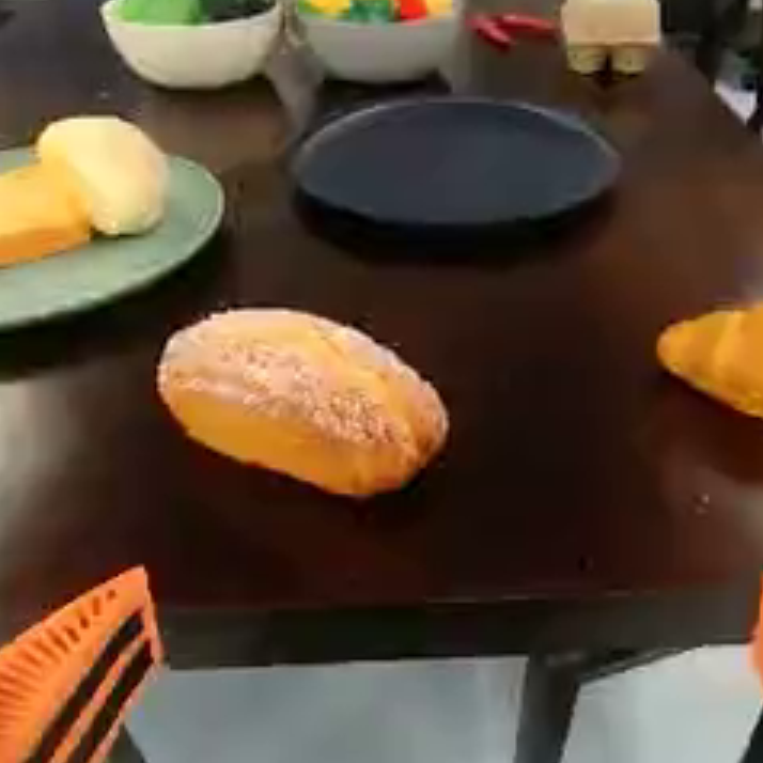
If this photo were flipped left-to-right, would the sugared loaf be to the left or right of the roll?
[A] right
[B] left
[B] left

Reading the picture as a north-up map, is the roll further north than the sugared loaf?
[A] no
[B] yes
[B] yes

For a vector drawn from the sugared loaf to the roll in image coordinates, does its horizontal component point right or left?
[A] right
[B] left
[B] left

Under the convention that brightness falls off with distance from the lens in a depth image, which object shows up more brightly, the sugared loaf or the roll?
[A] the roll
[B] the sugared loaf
[B] the sugared loaf

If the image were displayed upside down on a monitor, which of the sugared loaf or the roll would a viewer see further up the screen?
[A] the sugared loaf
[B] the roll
[A] the sugared loaf

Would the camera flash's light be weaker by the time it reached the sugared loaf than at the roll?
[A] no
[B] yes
[A] no

